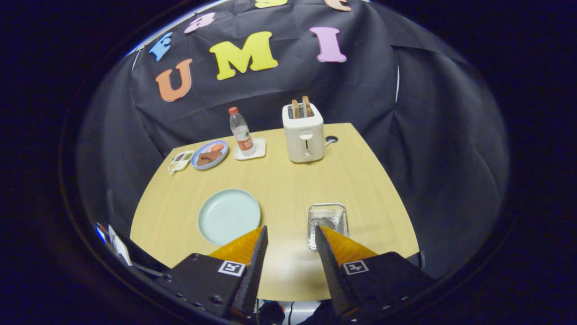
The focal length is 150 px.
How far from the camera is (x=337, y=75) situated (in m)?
0.627

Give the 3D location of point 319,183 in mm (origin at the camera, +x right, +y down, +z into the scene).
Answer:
(82, 65, 439)

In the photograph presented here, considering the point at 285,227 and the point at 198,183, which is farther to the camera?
the point at 198,183

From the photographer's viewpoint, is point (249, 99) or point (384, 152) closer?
point (249, 99)

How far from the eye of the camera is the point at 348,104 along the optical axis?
75.5 centimetres

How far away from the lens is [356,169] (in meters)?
0.463

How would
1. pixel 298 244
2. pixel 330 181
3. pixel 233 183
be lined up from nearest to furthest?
pixel 298 244 < pixel 330 181 < pixel 233 183

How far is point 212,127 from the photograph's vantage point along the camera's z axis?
0.806 metres

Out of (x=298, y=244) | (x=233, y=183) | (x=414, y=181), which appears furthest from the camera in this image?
(x=414, y=181)

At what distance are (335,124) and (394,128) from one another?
45.2 centimetres

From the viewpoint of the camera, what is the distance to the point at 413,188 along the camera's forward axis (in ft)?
2.158

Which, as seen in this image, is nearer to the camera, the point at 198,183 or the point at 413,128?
the point at 198,183

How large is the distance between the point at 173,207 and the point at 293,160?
1.718 feet

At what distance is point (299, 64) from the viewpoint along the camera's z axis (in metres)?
0.580

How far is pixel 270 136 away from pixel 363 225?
0.600 meters

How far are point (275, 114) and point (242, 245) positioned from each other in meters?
0.810

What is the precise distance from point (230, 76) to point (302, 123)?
0.589 m

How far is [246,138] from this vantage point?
21.00 inches

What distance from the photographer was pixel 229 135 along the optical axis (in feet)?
2.813

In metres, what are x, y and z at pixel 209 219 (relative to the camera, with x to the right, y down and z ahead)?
(-0.252, 0.186, 0.358)

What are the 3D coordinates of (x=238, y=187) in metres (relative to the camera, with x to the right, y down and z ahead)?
(-0.182, 0.085, 0.461)

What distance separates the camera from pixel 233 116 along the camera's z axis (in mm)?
457

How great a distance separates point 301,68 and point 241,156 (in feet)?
1.985
